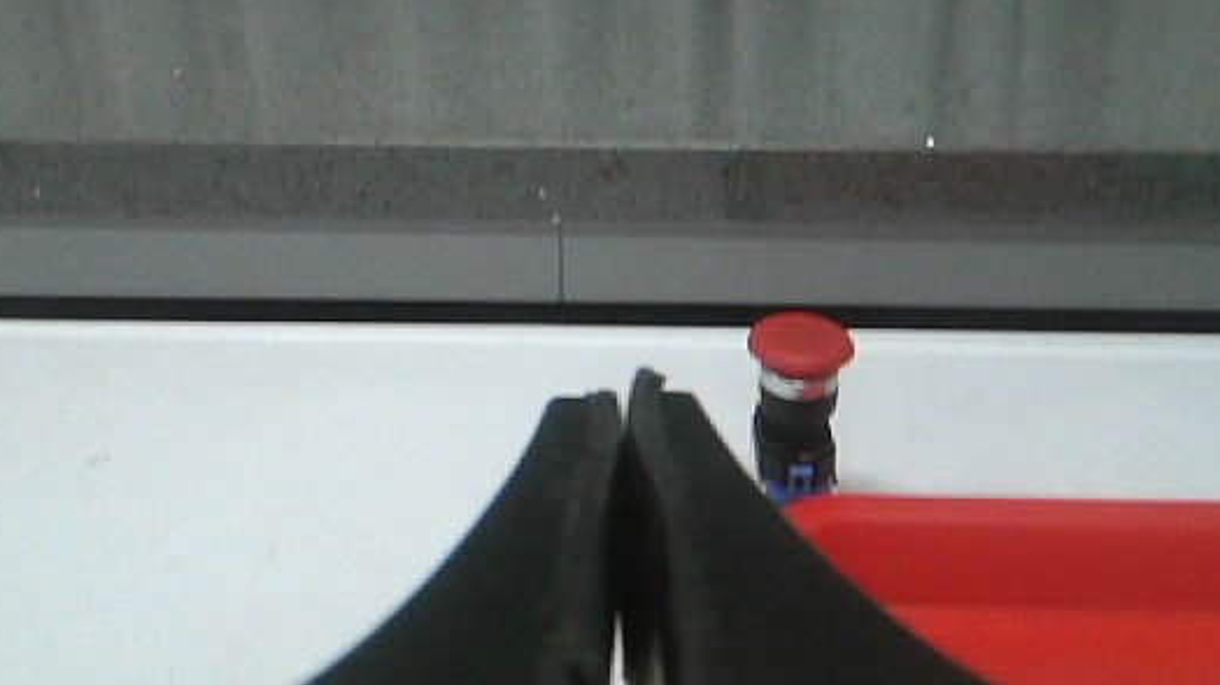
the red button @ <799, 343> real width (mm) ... 38
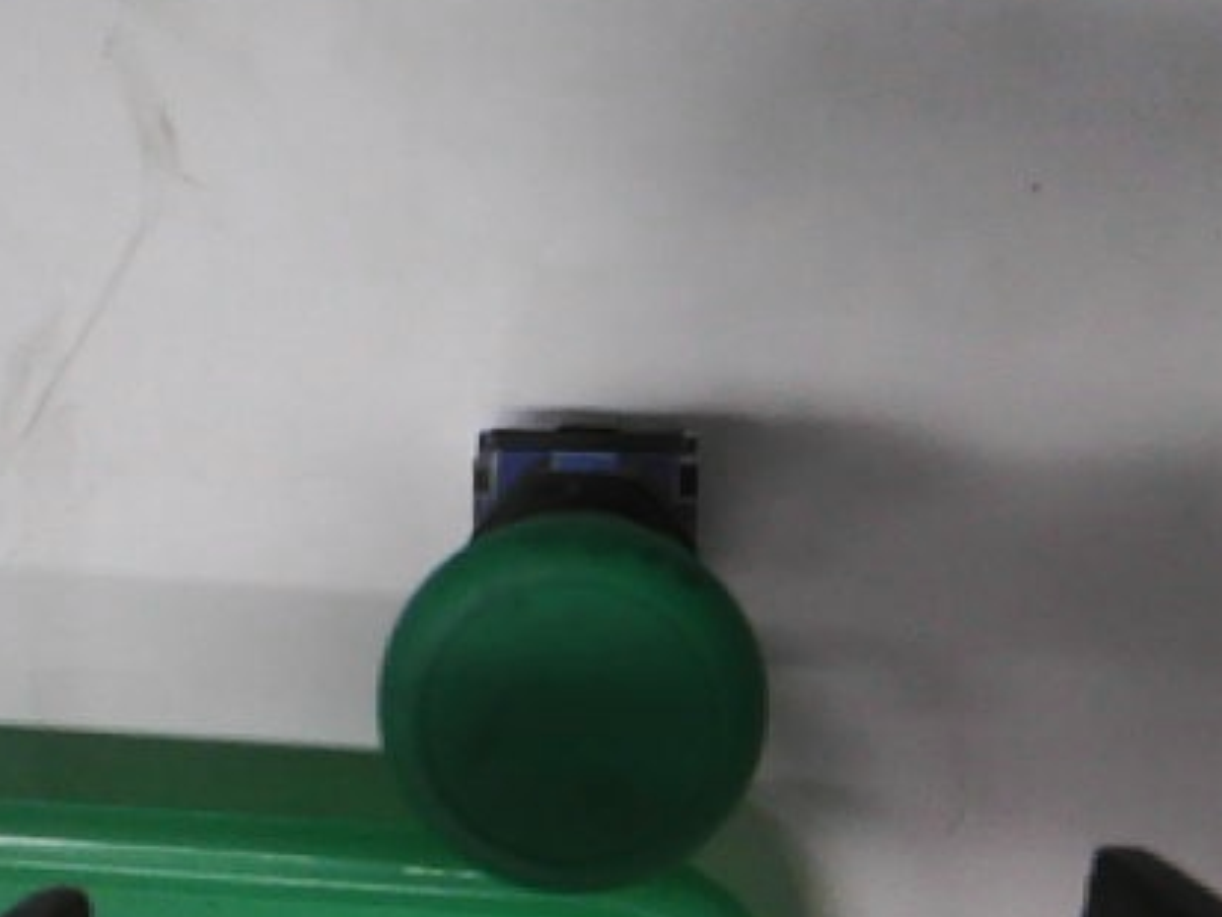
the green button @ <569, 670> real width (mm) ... 38
